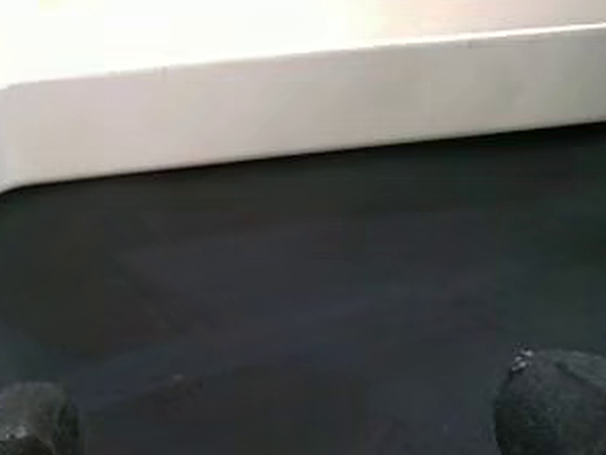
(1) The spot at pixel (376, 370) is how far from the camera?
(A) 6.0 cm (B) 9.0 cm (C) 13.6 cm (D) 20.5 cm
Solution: D
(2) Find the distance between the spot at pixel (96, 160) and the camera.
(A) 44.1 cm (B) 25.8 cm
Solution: B
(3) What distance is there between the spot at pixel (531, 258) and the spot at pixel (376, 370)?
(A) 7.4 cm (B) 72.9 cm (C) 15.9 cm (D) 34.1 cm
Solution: A
